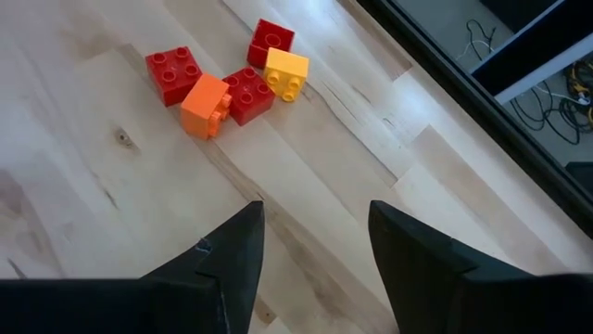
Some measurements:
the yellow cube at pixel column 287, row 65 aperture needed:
0.032 m
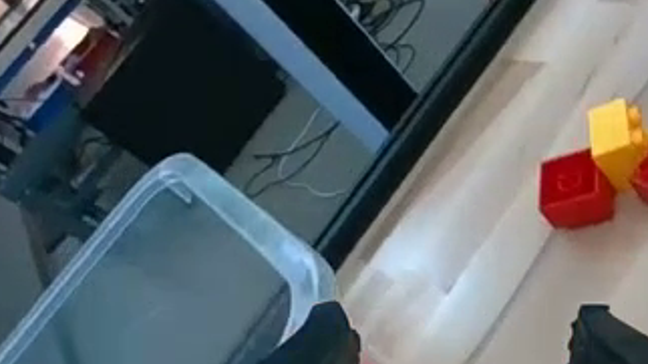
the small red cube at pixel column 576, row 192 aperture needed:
0.036 m
